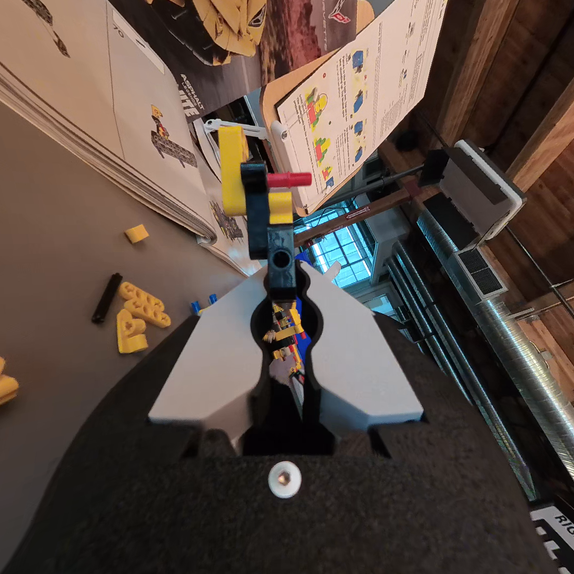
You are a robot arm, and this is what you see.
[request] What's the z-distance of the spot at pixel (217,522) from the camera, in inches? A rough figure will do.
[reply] 2
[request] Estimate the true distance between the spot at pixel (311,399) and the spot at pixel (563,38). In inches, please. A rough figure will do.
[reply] 150
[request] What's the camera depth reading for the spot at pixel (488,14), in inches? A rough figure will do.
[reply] 99
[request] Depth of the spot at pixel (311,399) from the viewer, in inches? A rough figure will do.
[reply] 3
